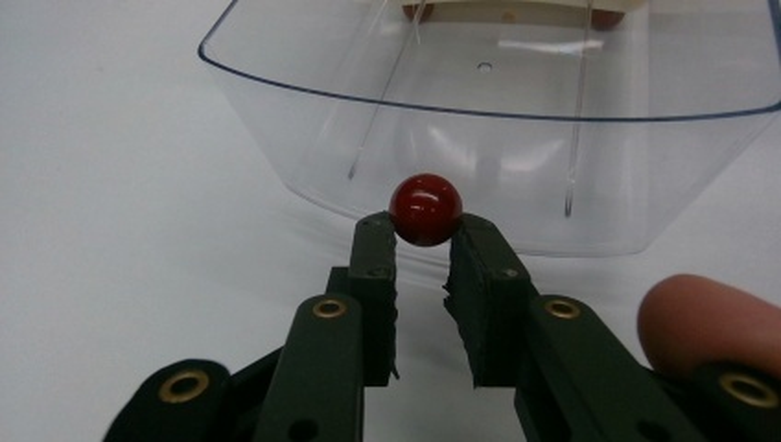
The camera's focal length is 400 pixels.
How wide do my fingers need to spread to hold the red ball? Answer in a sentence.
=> Edge to edge, the red ball spans 0.7 in.
